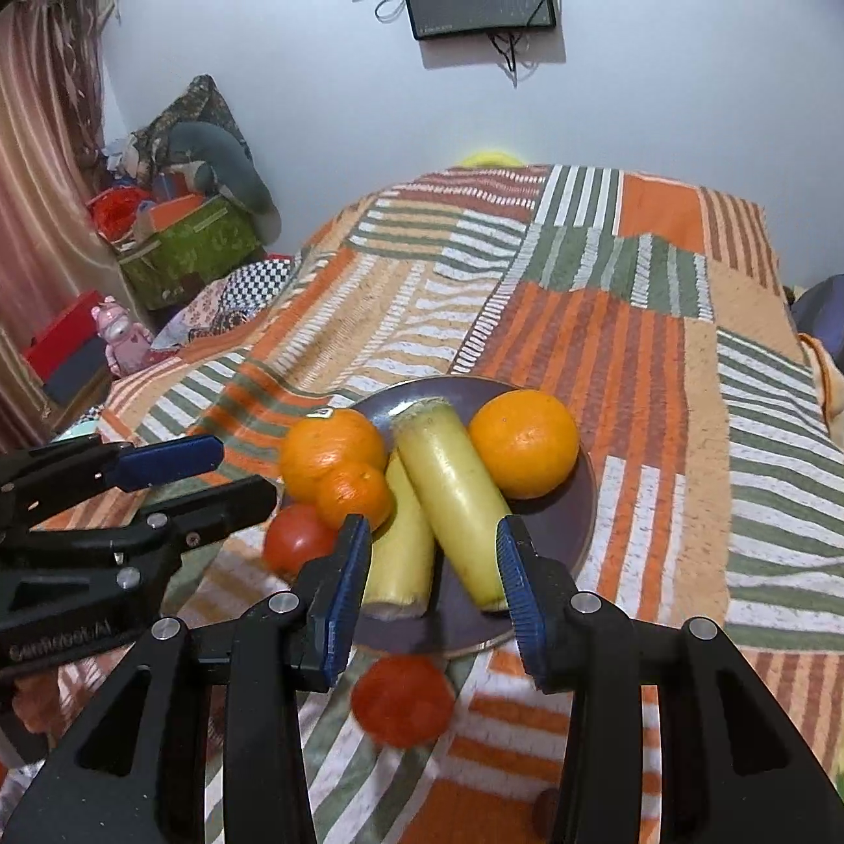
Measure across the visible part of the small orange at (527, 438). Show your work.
Real size ≈ 5.9 cm
Opposite edges: (502, 394), (555, 487)
Size in pixels = sqrt((555 - 502)^2 + (487 - 394)^2) = 107 px
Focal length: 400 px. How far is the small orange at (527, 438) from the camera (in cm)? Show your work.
Depth = focal length * real size / size in pixels = 400 * 5.9 / 107 = 22.1 cm
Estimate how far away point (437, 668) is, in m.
0.169
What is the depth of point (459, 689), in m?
0.165
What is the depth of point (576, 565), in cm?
18.2
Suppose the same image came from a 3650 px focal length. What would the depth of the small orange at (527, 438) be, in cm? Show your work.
Depth = focal length * real size / size in pixels = 3650 * 5.9 / 107 = 201.3 cm
